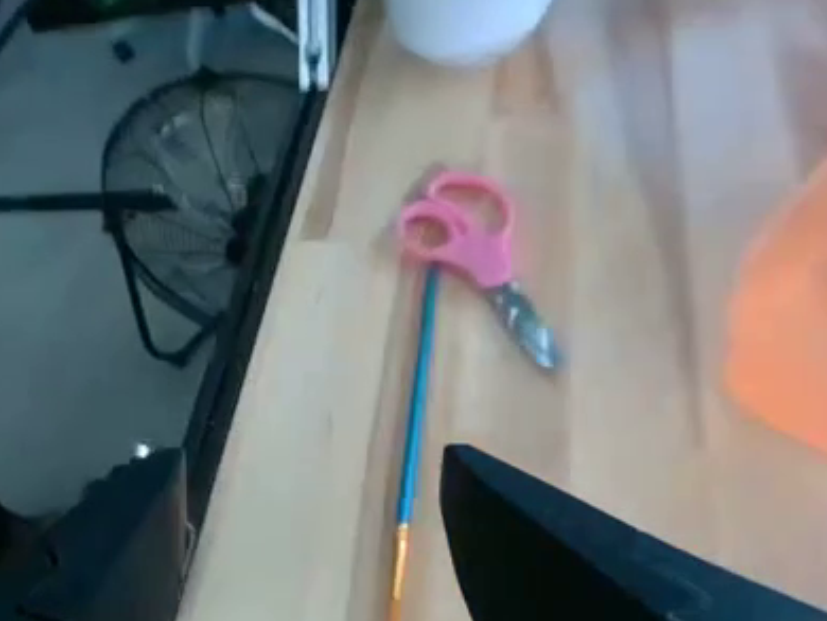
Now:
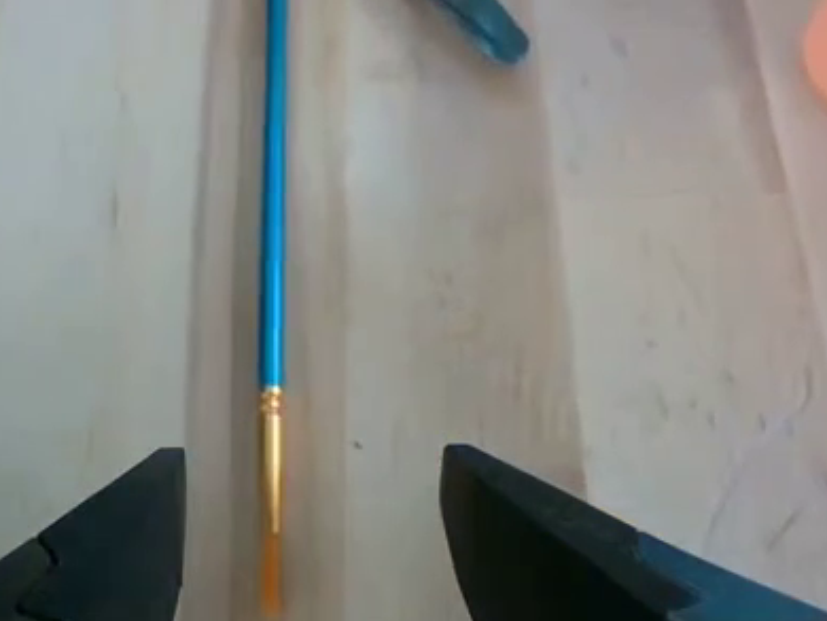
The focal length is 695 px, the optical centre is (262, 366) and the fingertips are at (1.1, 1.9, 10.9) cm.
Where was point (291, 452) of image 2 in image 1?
[410, 561]
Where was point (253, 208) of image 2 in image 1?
[403, 428]
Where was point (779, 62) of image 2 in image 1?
[714, 386]
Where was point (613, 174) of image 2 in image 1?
[606, 436]
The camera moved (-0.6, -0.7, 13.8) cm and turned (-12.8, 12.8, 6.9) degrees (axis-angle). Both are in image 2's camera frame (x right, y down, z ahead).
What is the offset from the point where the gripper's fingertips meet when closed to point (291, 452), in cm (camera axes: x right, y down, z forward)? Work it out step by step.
Match in image 1: (410, 561)
Lens distortion: small
Corrected for the turn = (410, 561) rotated by (12.8, -12.8, -6.9) degrees = (262, 389)
Shift in y = 389 - 452 = -63 px
Pixels from centre = 389 - 366 = 23 px
Depth = (focal length * move down - pixels from centre * move ahead) / shift = (695 * (-0.7) - 23 * 13.8) / (-63) = (-486.5 - 317.4) / (-63) = -803.9 / (-63) = 12.8 cm
Right of the camera = (x - centre x) * depth / focal length = (291 - 262) * 12.8 / 695 = 0.5 cm
Down from the camera = (y - centre y) * depth / focal length = (452 - 366) * 12.8 / 695 = 1.6 cm
From the fingertips = (right, down, depth) - fingertips = (0.5, 1.6, 12.8) - (1.1, 1.9, 10.9) = (-0.6, -0.3, 1.9) cm
Between the fingers? no
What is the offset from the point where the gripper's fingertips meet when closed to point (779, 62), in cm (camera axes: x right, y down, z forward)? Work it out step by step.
Match in image 1: (714, 386)
Lens distortion: small
Corrected for the turn = (714, 386) rotated by (12.8, -12.8, -6.9) degrees = (517, 193)
Shift in x = 517 - 779 = -262 px
Pixels from centre = 517 - 262 = 255 px
Depth = (focal length * move right - pixels from centre * move ahead) / shift = (695 * (-0.6) - 255 * 13.8) / (-262) = (-417 - 3519) / (-262) = -3936 / (-262) = 15.0 cm
Right of the camera: about 11.3 cm
Down from the camera: about -6.7 cm
From the fingertips = (right, down, depth) - fingertips = (11.3, -6.7, 15.0) - (1.1, 1.9, 10.9) = (10.2, -8.6, 4.1) cm
Between the fingers? no
